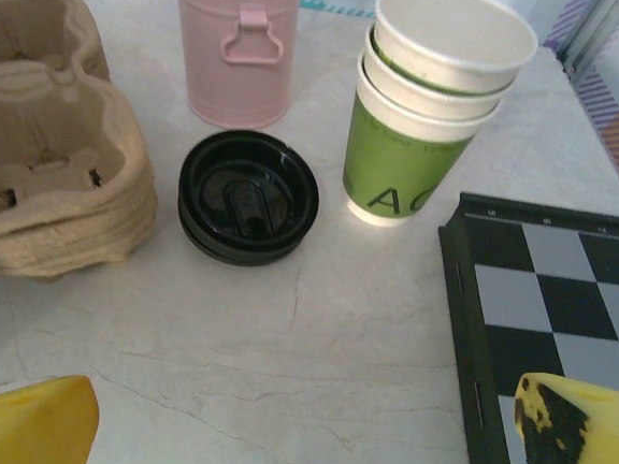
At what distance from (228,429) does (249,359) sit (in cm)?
4.0

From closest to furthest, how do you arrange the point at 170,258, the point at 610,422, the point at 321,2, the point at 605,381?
the point at 610,422
the point at 605,381
the point at 170,258
the point at 321,2

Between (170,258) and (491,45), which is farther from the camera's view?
(170,258)

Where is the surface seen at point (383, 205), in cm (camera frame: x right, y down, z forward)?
(5.2, -1.9, 30.0)

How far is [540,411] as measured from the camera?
85mm

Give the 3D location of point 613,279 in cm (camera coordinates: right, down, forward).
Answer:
(19.4, 3.1, 27.1)

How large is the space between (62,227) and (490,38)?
0.251m

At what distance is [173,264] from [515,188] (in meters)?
0.292

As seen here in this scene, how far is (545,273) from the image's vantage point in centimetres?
26.7

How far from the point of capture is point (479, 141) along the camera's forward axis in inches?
15.97

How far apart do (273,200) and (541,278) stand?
178 millimetres

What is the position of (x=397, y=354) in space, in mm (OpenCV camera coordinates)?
(54, 77, 263)

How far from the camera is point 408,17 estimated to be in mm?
247

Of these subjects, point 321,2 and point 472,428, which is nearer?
point 472,428

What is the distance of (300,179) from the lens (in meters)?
0.289

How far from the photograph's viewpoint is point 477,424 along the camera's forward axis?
0.227 meters

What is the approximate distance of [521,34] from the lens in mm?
233

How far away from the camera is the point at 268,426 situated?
0.744ft

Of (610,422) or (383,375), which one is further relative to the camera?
(383,375)

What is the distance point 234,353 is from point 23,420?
18.3cm

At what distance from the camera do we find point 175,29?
1.463 ft

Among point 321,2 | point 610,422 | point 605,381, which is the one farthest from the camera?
point 321,2

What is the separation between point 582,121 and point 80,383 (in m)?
0.518
